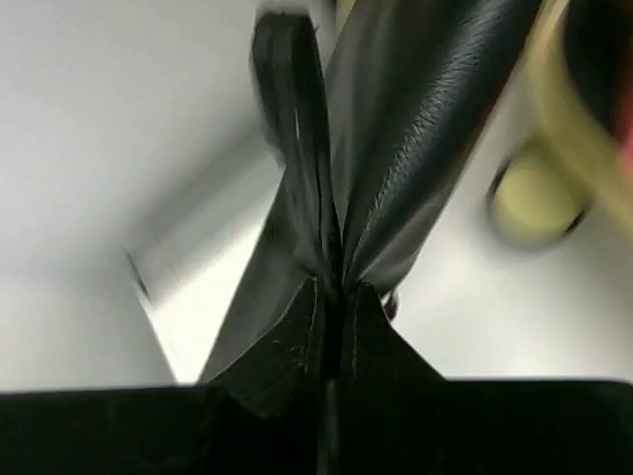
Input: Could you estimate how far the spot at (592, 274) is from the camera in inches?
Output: 13 in
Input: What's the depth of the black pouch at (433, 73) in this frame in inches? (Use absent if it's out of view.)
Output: 5 in
